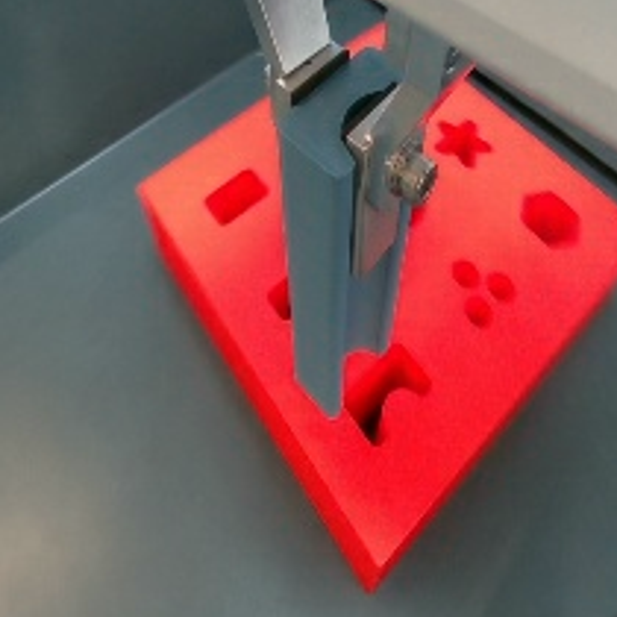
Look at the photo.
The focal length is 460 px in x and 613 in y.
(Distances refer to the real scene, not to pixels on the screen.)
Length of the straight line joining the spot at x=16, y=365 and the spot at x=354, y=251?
26.3 cm
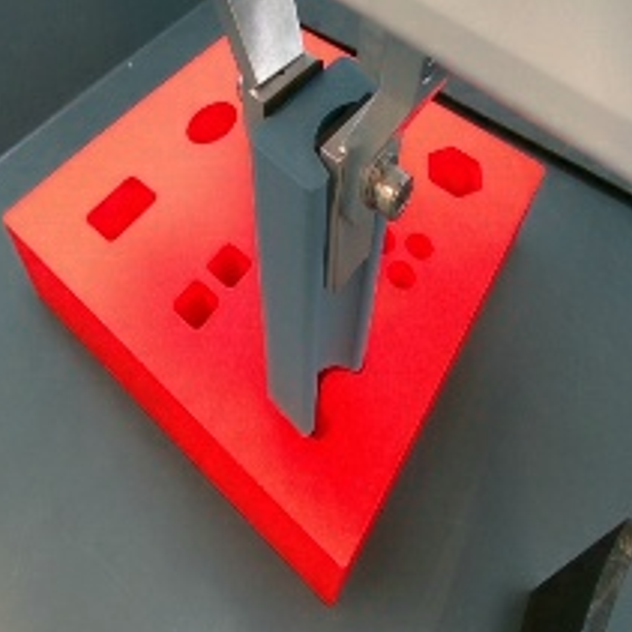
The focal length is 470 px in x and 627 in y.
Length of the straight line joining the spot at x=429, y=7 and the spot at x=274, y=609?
19.9 cm
